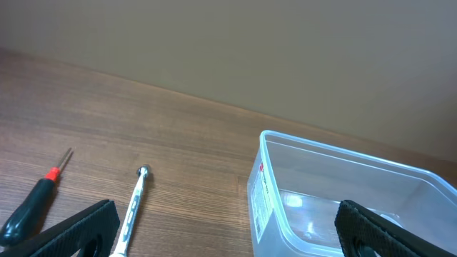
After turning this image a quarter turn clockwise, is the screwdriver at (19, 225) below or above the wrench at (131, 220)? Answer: Above.
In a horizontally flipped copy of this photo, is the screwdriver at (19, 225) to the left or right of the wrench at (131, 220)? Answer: Right.
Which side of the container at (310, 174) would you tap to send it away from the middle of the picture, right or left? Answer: Left.
